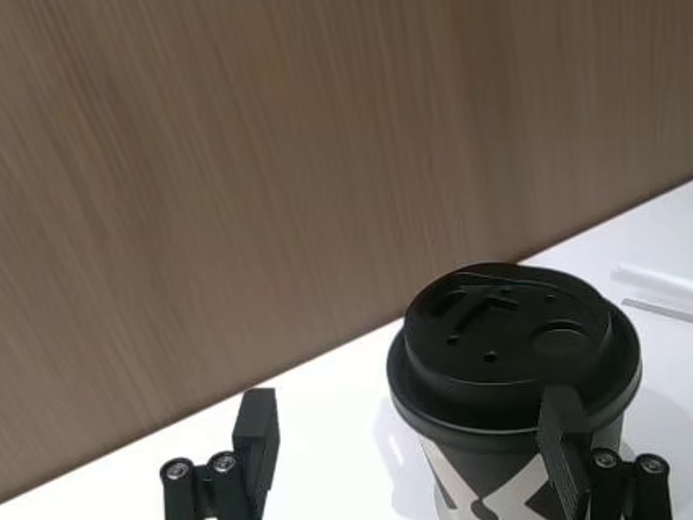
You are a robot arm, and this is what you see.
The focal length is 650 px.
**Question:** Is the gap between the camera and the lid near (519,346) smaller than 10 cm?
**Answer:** no

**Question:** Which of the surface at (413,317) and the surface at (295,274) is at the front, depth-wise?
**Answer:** the surface at (413,317)

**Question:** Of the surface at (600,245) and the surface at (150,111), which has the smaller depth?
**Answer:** the surface at (150,111)

